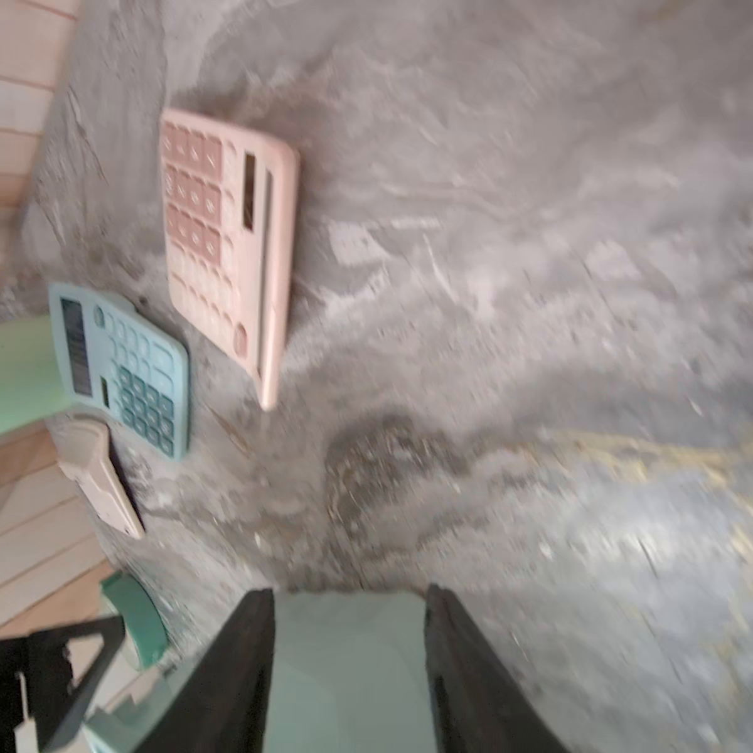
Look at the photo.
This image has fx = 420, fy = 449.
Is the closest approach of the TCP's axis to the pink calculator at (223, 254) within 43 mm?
No.
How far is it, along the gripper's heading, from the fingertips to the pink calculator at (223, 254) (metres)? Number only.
0.177
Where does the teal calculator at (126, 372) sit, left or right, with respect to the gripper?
left
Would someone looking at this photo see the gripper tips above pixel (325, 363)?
No.
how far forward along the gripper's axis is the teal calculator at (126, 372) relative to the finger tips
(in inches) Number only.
10.4
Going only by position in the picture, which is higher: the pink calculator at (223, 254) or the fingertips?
The pink calculator at (223, 254).
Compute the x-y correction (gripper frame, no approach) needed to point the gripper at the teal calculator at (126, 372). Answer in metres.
0.200 to the left, 0.077 down
